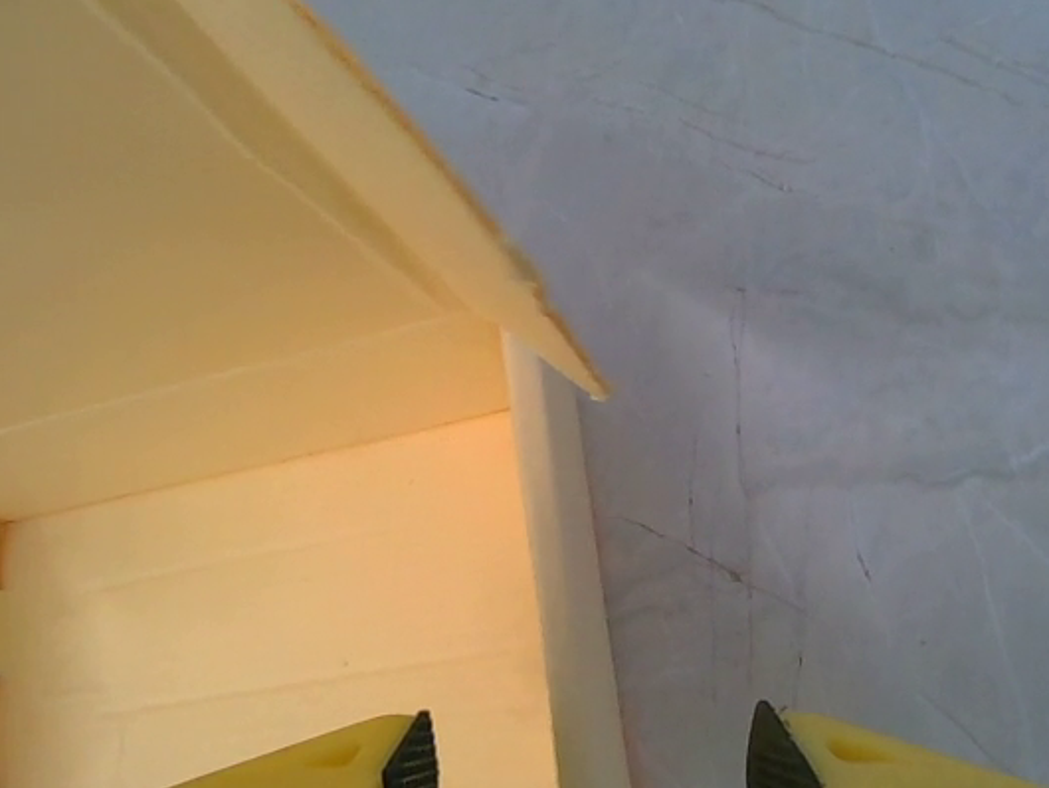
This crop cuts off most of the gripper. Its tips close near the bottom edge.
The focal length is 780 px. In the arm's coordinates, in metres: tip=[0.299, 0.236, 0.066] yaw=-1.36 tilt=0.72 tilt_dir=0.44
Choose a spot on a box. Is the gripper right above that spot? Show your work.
Box: at (276, 507)
Spot straight below the gripper: (651, 717)
Offset right in the image ≈ -0.084 m
Offset up in the image ≈ 0.044 m
Image right, in the arm's axes = (cos(yaw), sin(yaw)) = (cos(-1.36), sin(-1.36)) = (0.209, -0.978)
Image up, in the arm's axes = (-sin(yaw), cos(yaw)) = (0.978, 0.209)
Move = offset right * image right + offset up * image up = -0.084 * (0.209, -0.978) + 0.044 * (0.978, 0.209) = (0.025, 0.091) m
Target = tip + move = (0.299, 0.236) + (0.025, 0.091) = (0.324, 0.327) m
Distance to move = sqrt(0.025^2 + 0.091^2) = 0.094 m
Lined up (within 0.02 m)? 0.094 >= 0.02, so no
